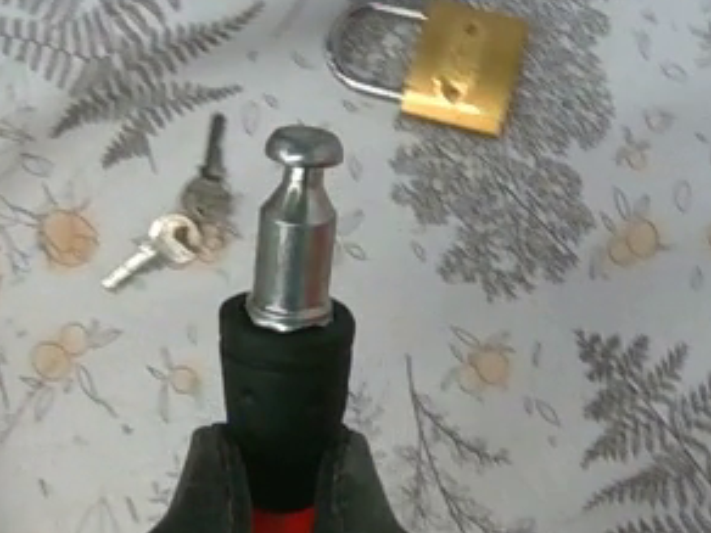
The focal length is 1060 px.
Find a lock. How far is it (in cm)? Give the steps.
Pixel: (461, 81)
Opposite edges: (328, 32), (517, 79)
Size in the image = √((517 − 328)² + (79 − 32)²) = 195 px
Real size ≈ 6.1 cm
Depth = focal length × real size ÷ size in the image = 1060 × 6.1 ÷ 195 = 33.2 cm
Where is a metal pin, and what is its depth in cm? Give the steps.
Pixel: (295, 217)
Opposite edges: (288, 330), (301, 126)
Size in the image = √((301 − 288)² + (330 − 126)²) = 204 px
Real size ≈ 2.5 cm
Depth = focal length × real size ÷ size in the image = 1060 × 2.5 ÷ 204 = 13.0 cm
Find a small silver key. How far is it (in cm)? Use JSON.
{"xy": [174, 229], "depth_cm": 32.8}
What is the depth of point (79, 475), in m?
0.325
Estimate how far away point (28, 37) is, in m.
0.336
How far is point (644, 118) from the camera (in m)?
0.322
